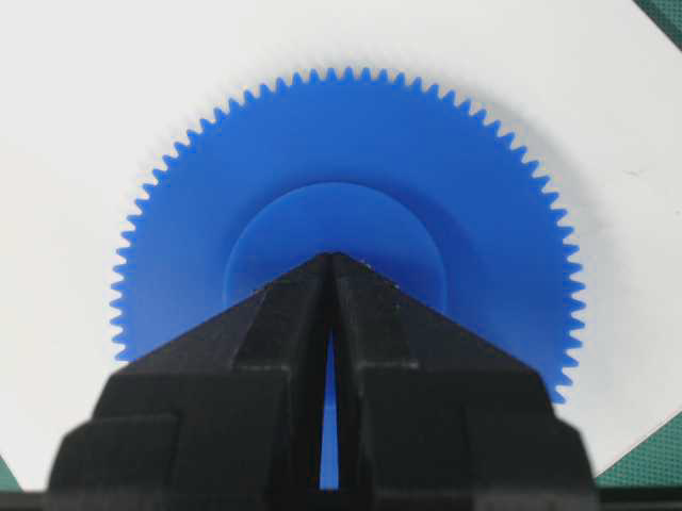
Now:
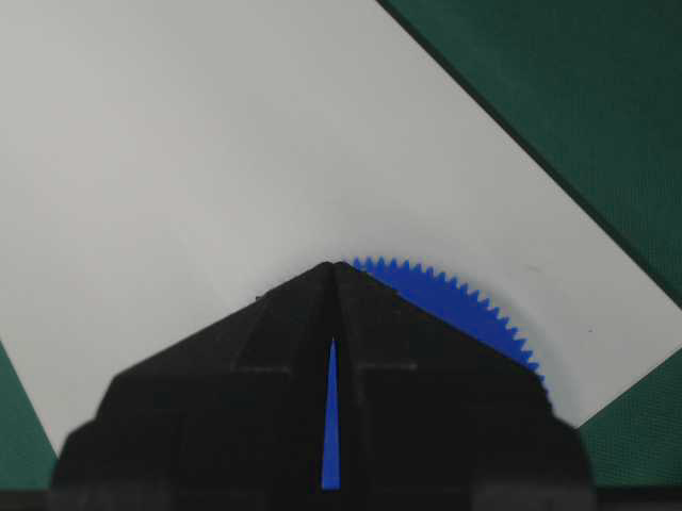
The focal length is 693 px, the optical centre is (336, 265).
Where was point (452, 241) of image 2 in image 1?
[466, 65]
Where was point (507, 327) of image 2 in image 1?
[549, 195]
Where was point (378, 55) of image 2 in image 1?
out of view
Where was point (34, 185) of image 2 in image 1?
out of view
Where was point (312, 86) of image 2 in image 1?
out of view
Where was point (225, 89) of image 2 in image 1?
out of view
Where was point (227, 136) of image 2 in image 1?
out of view
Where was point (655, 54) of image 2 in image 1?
out of view
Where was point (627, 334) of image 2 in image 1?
out of view
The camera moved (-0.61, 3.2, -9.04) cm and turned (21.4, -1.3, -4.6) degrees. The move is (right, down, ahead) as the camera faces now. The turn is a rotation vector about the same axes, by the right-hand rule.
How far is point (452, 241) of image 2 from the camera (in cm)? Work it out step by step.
Match in image 1: (466, 65)
Lens distortion: small
Without the rotation = (466, 65) rotated by (-21.4, 1.3, 4.6) degrees = (483, 340)
Parallax in y = 340 - 241 = 99 px
Pixels from centre = 340 - 265 = 75 px
Depth = (focal length * move down - pixels from centre * move ahead) / parallax = (693 * 3.2 - 75 * (-9.04)) / 99 = (2217.6 - (-678)) / 99 = 2895.6 / 99 = 29.2 cm
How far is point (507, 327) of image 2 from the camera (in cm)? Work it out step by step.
Match in image 1: (549, 195)
Lens distortion: small
Without the rotation = (549, 195) rotated by (-21.4, 1.3, 4.6) degrees = (569, 478)
Parallax in y = 478 - 327 = 151 px
Pixels from centre = 478 - 265 = 213 px
Depth = (focal length * move down - pixels from centre * move ahead) / parallax = (693 * 3.2 - 213 * (-9.04)) / 151 = (2217.6 - (-1925.52)) / 151 = 4143.12 / 151 = 27.4 cm
